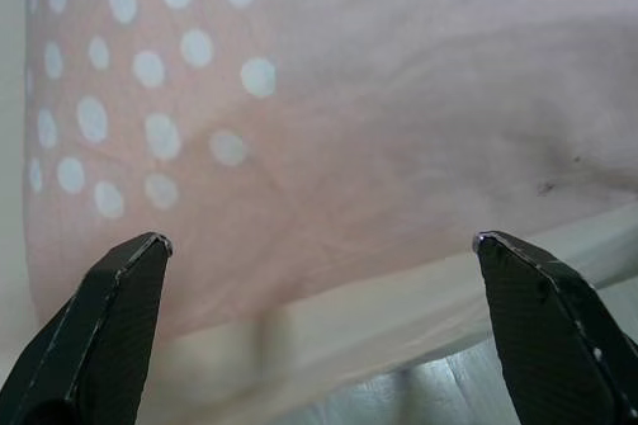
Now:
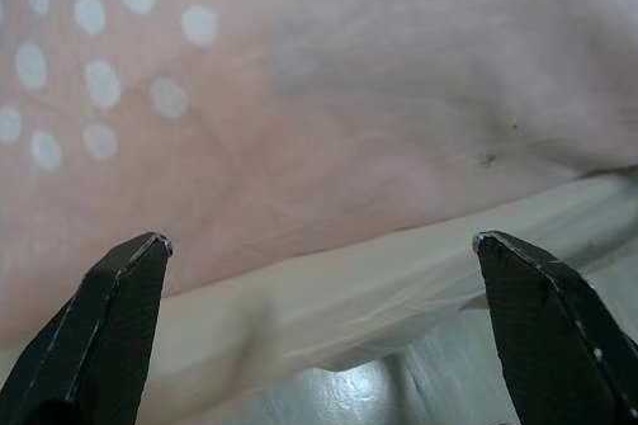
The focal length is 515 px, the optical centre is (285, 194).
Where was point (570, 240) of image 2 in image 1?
[627, 259]
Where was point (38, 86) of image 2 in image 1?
[100, 139]
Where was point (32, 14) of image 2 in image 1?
[92, 68]
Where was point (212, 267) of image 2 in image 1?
[266, 297]
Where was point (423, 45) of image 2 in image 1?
[483, 86]
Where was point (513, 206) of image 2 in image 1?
[569, 229]
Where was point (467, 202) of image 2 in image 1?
[522, 228]
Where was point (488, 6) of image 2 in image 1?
[553, 45]
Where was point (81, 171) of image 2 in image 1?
[143, 219]
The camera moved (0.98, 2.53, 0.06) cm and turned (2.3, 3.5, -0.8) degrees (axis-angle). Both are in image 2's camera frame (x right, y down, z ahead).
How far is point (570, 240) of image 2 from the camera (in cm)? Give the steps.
Same point in image 1: (627, 259)
Lens distortion: small
With the camera's turn undone = (627, 259) rotated by (-2.3, -3.5, 0.8) degrees = (584, 282)
Disparity in y = 282 - 240 = 42 px
Pixels from centre = 282 - 194 = 88 px
Depth = (focal length * move down - pixels from centre * move ahead) / disparity = (515 * 2.53 - 88 * 0.06) / 42 = (1302.95 - 5.28) / 42 = 1297.67 / 42 = 30.9 cm
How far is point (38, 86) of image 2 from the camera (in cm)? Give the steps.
Same point in image 1: (100, 139)
Lens distortion: small
With the camera's turn undone = (100, 139) rotated by (-2.3, -3.5, 0.8) degrees = (65, 156)
Disparity in y = 156 - 86 = 70 px
Pixels from centre = 156 - 194 = -38 px
Depth = (focal length * move down - pixels from centre * move ahead) / disparity = (515 * 2.53 - (-38) * 0.06) / 70 = (1302.95 - (-2.28)) / 70 = 1305.23 / 70 = 18.6 cm
